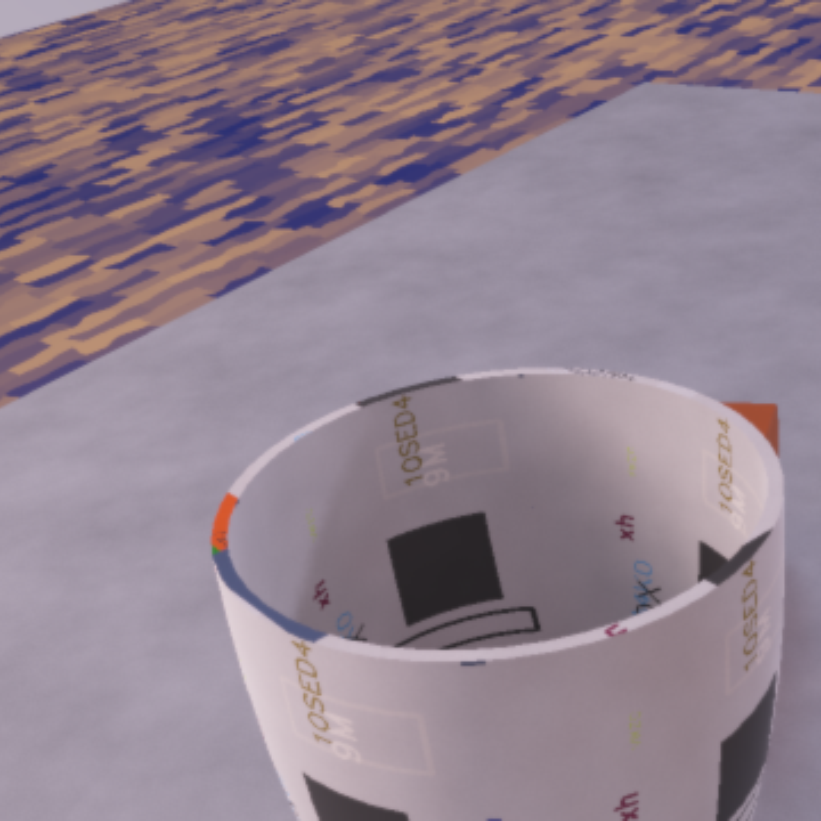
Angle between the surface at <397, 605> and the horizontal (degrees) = 83 degrees
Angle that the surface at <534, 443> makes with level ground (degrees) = 88 degrees
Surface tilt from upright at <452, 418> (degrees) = 0 degrees
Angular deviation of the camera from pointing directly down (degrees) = 64 degrees
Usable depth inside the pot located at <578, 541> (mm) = 113mm
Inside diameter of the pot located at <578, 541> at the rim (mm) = 124mm
